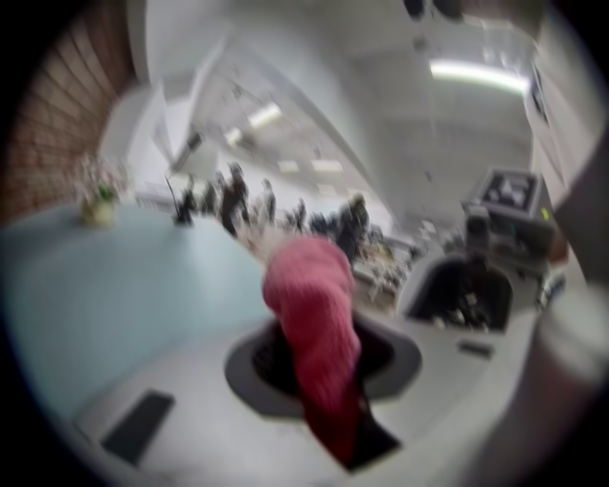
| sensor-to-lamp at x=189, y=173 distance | 41 cm |
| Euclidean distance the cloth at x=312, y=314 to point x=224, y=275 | 30 cm |
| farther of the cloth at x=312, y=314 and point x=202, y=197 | Point x=202, y=197 |
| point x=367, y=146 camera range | 216 cm |
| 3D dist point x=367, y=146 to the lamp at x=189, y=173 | 263 cm |
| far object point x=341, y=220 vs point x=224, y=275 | Point x=341, y=220 |
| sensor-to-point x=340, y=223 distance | 216 cm |
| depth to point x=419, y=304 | 9 cm |
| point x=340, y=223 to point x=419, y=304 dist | 211 cm |
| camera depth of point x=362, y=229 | 201 cm |
